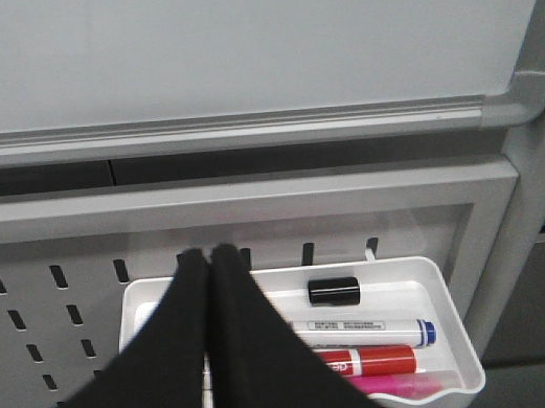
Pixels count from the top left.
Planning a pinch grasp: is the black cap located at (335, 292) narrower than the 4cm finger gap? yep
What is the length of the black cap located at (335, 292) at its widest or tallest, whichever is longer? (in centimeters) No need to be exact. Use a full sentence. The span of the black cap located at (335, 292) along its longest direction is 4cm.
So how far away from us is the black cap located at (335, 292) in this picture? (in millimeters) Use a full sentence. The black cap located at (335, 292) is at a depth of 362mm.
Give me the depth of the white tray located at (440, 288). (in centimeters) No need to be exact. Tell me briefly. The white tray located at (440, 288) sits 36cm from the camera.
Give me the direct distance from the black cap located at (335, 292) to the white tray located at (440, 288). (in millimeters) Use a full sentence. The Euclidean distance from the black cap located at (335, 292) to the white tray located at (440, 288) measures 74mm.
